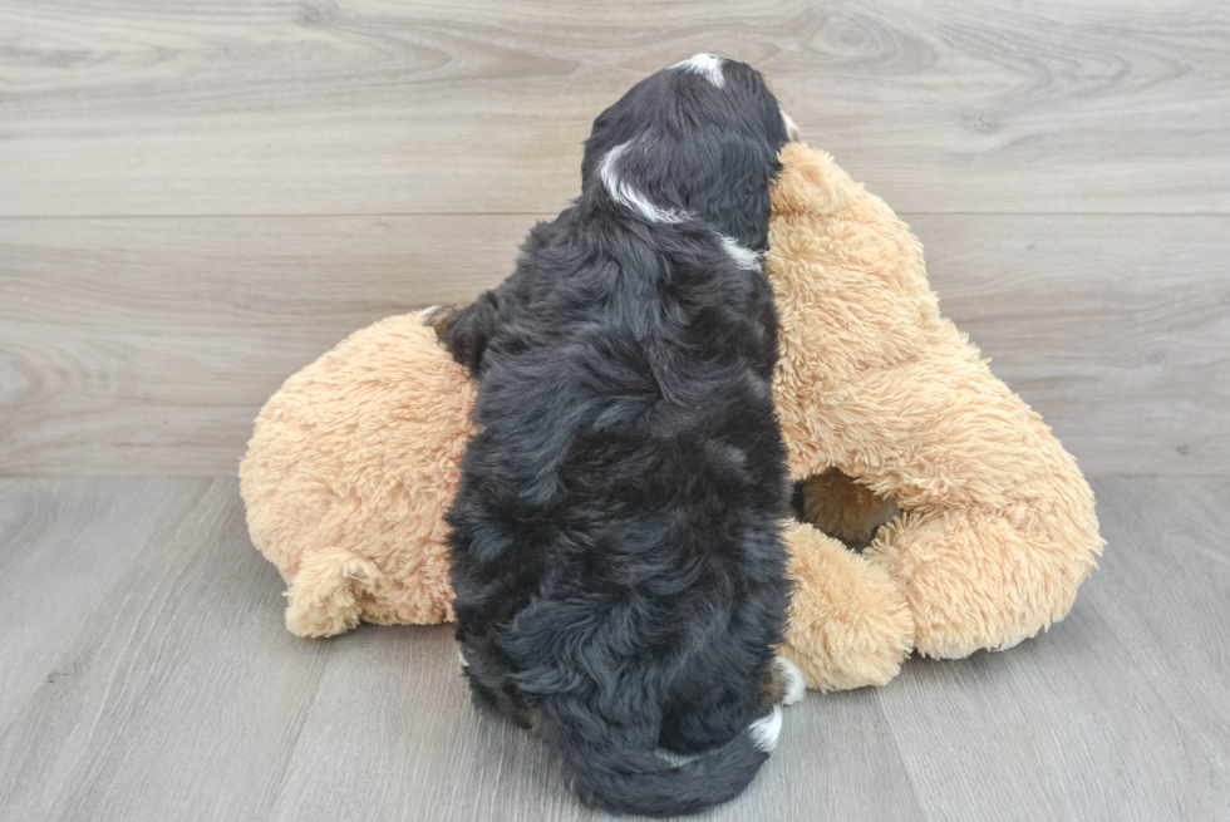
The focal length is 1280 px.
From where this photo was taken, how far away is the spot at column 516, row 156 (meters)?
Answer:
0.799 meters
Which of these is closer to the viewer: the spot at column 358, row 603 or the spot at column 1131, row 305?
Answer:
The spot at column 358, row 603
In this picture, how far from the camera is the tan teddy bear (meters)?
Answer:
0.695 meters
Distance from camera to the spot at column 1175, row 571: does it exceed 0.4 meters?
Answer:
Yes
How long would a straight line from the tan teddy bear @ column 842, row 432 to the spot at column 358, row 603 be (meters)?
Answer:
0.287 meters
